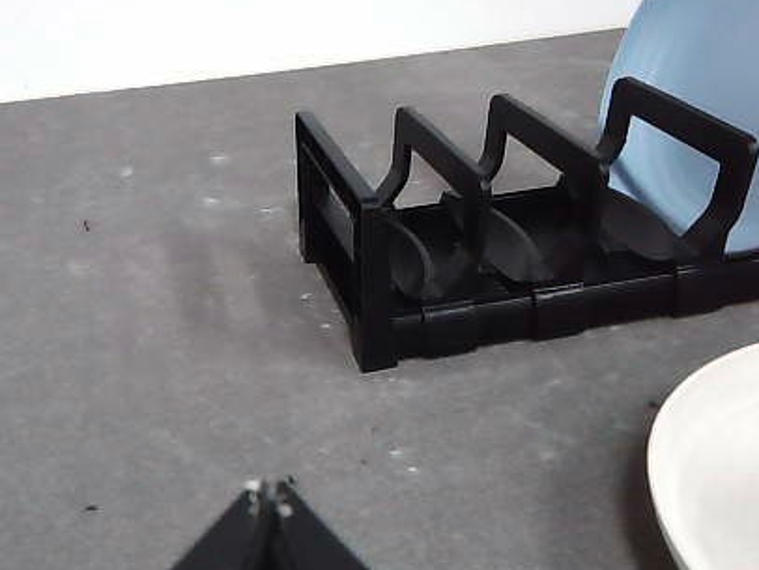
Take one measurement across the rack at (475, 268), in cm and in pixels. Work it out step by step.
Actual size ≈ 20.4 cm
Edges: (302, 245), (745, 199)
Apparent size = √((745 - 302)² + (245 - 199)²) = 445 px
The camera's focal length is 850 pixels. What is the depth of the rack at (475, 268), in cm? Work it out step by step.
Depth = focal length × actual size / apparent size = 850 × 20.4 / 445 = 39.0 cm
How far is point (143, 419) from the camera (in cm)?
34.3
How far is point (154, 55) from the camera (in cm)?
73.9
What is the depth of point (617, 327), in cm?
38.0
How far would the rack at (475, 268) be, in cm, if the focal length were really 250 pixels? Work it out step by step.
Depth = focal length × actual size / apparent size = 250 × 20.4 / 445 = 11.5 cm
